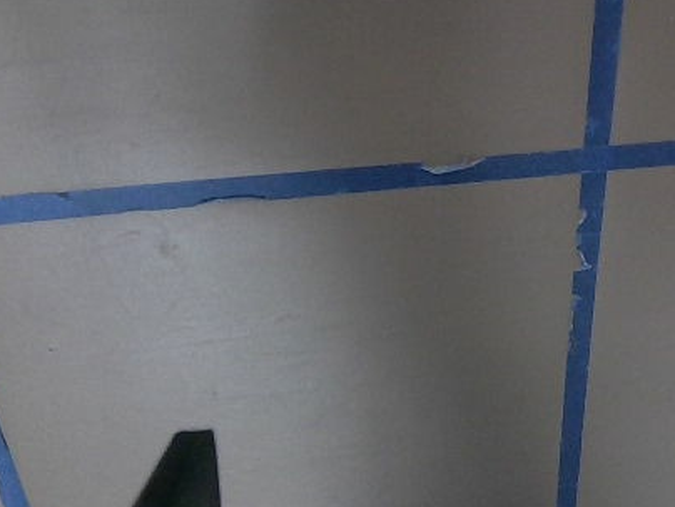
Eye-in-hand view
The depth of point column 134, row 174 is 275 millimeters.
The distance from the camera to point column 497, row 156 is 278 millimeters.
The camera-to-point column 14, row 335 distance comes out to 302 millimeters.
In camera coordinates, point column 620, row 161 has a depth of 281 millimeters.
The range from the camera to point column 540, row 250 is 297 millimeters.
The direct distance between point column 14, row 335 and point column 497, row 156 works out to 191 millimeters.
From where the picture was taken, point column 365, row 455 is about 337 millimeters away.
